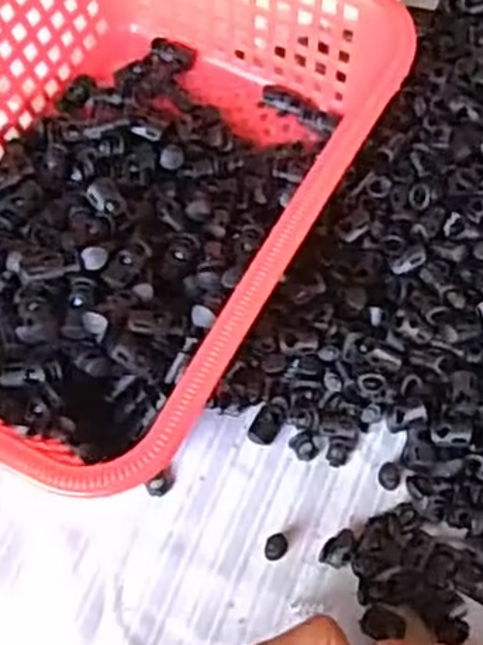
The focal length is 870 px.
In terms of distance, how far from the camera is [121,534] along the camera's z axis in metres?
0.423

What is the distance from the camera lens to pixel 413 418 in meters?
0.413

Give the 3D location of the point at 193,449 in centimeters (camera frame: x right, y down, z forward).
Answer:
(-2.3, 6.4, 43.7)

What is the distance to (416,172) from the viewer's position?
1.477 feet

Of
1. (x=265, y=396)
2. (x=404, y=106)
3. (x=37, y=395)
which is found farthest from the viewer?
(x=404, y=106)

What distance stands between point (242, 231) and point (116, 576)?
0.180 m

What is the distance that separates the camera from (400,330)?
418 mm

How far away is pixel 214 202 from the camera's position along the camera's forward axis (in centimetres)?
46.0

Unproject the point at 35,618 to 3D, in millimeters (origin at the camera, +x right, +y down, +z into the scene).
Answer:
(-96, 140, 414)

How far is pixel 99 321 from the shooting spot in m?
0.388

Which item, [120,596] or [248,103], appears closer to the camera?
[120,596]

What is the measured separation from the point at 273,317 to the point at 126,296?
0.085 m

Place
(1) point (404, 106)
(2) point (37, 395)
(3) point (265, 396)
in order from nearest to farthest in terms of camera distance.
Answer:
(2) point (37, 395) → (3) point (265, 396) → (1) point (404, 106)

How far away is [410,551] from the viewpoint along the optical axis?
15.67 inches

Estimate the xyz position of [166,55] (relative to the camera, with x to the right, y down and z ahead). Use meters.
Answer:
(-0.043, -0.158, 0.530)

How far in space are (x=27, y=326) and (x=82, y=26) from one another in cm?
21.6

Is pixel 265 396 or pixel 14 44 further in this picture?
pixel 14 44

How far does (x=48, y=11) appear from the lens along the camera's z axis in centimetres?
50.2

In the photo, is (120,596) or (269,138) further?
(269,138)

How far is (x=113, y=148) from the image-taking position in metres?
0.483

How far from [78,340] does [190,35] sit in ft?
0.742

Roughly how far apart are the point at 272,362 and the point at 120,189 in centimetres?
11.7

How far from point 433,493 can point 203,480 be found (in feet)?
0.369
